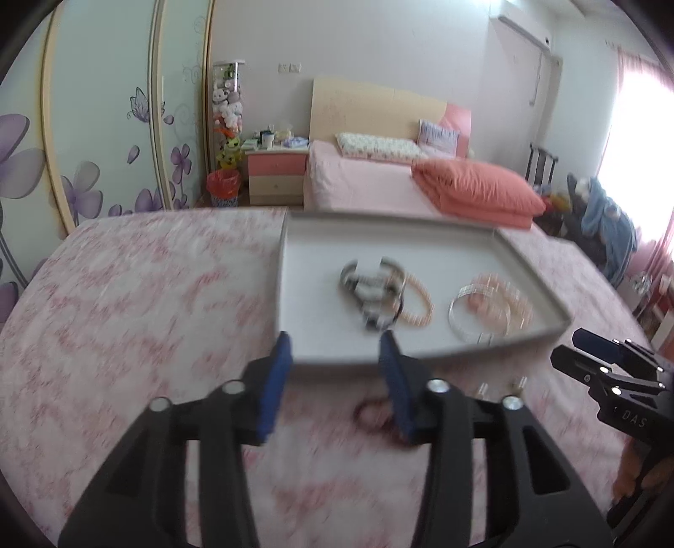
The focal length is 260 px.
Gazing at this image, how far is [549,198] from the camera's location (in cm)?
163.0

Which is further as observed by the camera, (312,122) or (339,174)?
(312,122)

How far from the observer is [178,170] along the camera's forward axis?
1.35 m

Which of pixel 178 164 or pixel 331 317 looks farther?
pixel 178 164

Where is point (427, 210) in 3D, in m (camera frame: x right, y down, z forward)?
(0.438, -0.308, 1.167)

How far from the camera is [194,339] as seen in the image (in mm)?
189

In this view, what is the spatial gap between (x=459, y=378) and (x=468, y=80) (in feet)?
8.67

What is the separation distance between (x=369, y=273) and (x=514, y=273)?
0.22 metres

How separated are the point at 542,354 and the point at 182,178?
1.91 m

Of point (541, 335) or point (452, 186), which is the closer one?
point (541, 335)

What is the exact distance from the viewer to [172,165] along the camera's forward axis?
1255mm

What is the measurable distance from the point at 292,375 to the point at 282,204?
1.91 metres

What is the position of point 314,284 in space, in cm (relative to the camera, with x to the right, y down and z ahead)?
(-2.1, 0.9, 25.6)

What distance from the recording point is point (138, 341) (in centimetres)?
17.4

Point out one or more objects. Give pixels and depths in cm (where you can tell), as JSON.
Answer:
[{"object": "dark beaded bracelet", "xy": [379, 415]}, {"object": "floral bedspread", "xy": [127, 316], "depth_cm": 19.0}, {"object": "tray", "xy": [421, 245], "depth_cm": 33.4}, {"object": "bangle", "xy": [461, 314]}]

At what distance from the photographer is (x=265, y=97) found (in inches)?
65.13

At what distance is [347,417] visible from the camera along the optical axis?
160 mm

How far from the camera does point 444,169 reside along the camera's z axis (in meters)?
1.15
